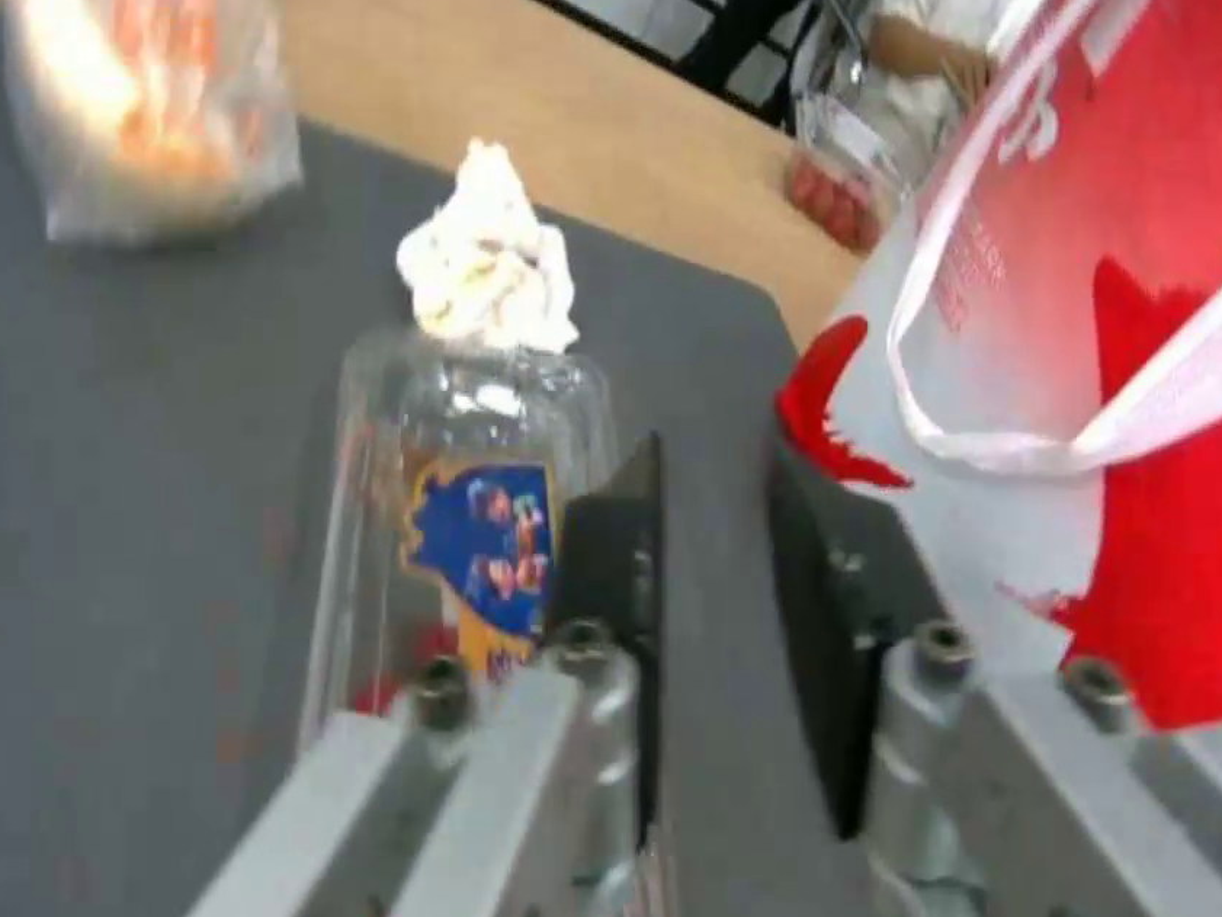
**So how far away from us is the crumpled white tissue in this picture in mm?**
The camera is 346 mm from the crumpled white tissue.

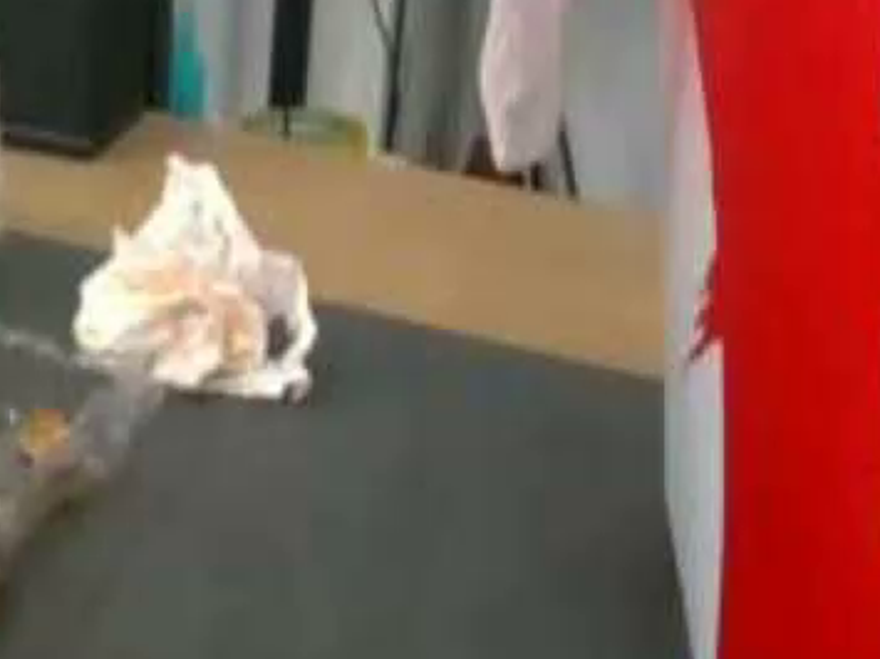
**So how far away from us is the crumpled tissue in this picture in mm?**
The camera is 484 mm from the crumpled tissue.

